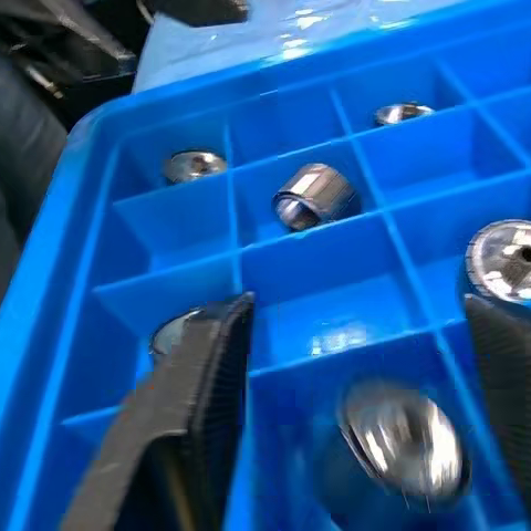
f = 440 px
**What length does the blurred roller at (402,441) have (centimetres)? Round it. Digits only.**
3

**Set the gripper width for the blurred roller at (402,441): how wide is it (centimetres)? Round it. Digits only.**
2

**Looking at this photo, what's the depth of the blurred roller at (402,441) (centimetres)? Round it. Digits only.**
10

